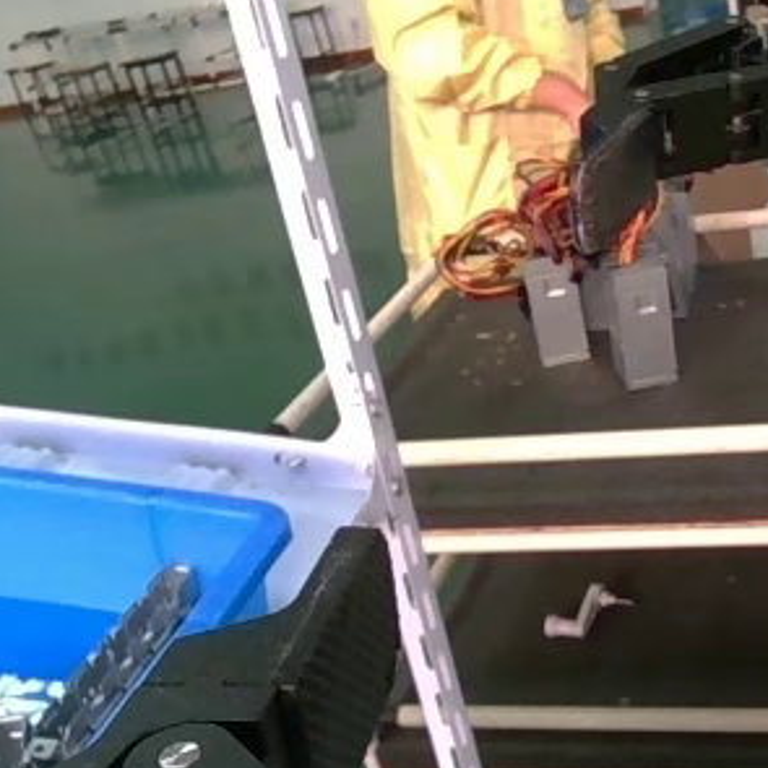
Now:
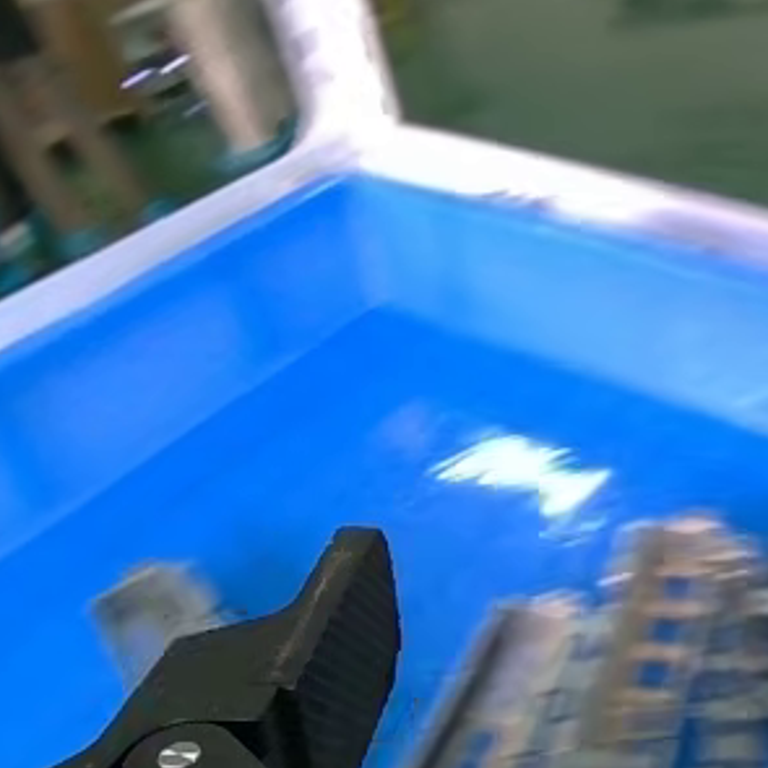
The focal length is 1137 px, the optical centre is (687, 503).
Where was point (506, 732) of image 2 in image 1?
out of view
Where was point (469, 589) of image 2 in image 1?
out of view
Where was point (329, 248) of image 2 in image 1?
out of view
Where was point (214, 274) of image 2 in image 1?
out of view
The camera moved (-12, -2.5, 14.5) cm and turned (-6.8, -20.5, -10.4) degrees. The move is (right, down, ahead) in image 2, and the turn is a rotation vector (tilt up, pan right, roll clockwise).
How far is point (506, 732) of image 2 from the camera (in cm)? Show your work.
Match in image 1: out of view, so can't triangulate
Depth by eye ~ 36.4 cm
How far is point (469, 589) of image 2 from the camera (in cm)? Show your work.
Match in image 1: out of view, so can't triangulate
Depth by eye ~ 44.4 cm
